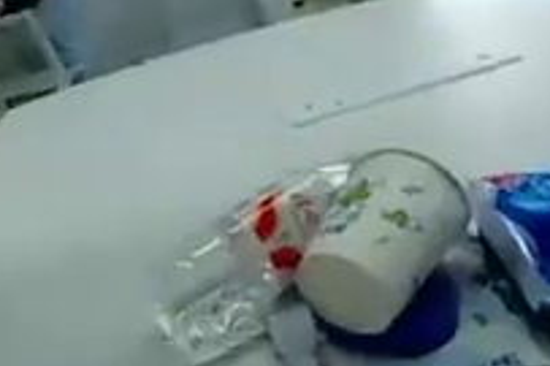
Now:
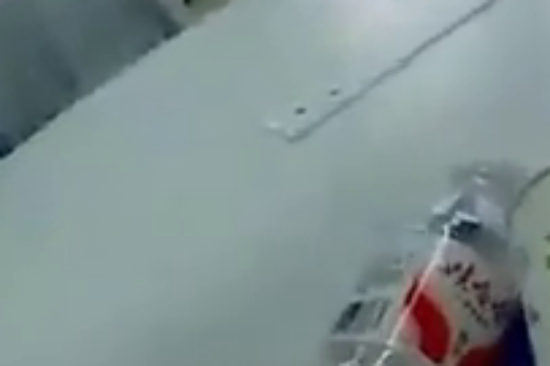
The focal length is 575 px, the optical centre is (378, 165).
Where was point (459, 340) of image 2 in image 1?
[281, 235]
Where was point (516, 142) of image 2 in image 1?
hidden
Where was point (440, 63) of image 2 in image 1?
[422, 101]
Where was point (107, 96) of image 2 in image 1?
[183, 60]
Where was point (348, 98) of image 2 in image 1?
[345, 109]
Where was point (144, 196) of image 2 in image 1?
[176, 136]
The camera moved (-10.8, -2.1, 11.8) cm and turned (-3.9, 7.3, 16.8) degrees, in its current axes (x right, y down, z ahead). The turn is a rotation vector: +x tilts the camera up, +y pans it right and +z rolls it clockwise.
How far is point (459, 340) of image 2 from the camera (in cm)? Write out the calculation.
Same point in image 1: (281, 235)
Lens distortion: too large to triangulate
Estimated depth ≈ 18.7 cm
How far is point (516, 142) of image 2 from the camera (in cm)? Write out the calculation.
Same point in image 1: hidden, so can't triangulate
Estimated depth ≈ 34.8 cm
